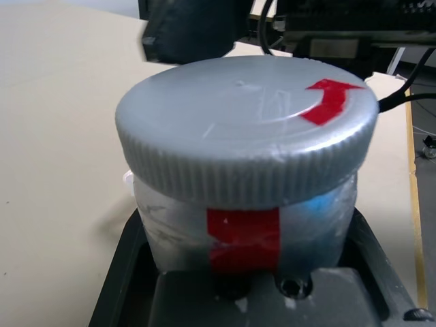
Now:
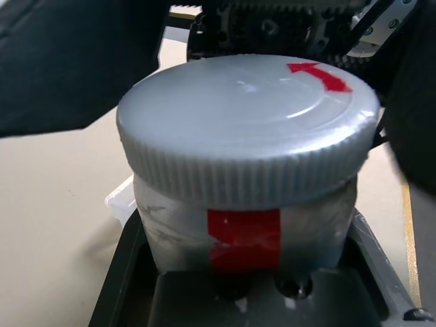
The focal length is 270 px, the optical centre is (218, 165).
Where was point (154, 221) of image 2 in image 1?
on the gripper
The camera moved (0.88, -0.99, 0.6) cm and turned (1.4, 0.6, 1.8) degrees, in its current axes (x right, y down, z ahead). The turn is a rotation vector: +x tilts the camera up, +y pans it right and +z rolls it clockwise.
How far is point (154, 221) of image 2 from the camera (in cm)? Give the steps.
In image 1: it moves with the camera, so can't triangulate
Depth by eye ≈ 6.8 cm
